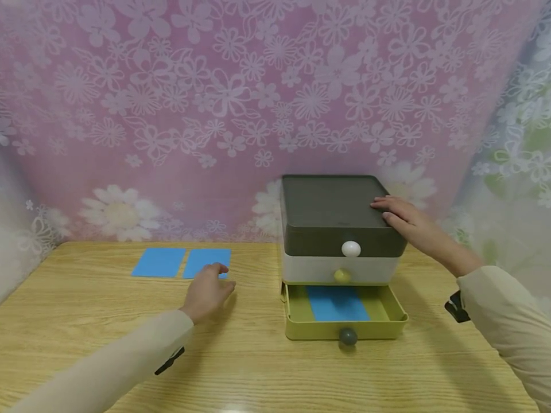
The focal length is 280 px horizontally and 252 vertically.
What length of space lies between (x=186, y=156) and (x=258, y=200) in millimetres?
190

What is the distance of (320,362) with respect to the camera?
1.464 ft

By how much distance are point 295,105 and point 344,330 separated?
0.432 meters

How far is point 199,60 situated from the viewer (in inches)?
17.26

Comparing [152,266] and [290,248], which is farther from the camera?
[152,266]

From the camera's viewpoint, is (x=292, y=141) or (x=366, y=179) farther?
(x=366, y=179)

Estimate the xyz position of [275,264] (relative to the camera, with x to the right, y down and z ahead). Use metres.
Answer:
(-0.001, 0.149, 0.637)

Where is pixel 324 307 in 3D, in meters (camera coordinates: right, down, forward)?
(0.093, 0.213, 0.529)

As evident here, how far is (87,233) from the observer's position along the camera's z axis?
0.661m

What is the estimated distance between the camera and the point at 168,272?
59.7 cm

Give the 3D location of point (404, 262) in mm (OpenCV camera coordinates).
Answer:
(298, 144, 660)

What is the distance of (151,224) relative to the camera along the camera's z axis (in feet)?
2.137

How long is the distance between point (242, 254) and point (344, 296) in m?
0.254

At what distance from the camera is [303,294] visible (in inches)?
21.76

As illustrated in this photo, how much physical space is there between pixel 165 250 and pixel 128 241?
110 millimetres

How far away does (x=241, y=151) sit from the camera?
21.33 inches

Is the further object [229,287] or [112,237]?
[112,237]

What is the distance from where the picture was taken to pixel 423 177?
0.614 metres

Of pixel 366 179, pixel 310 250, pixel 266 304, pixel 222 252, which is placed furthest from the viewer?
pixel 222 252

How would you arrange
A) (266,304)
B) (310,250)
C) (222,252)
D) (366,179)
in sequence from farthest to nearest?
(222,252) → (366,179) → (266,304) → (310,250)

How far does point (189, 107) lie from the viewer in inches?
19.08

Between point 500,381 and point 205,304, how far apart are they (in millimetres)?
465

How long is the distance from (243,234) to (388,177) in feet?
1.199
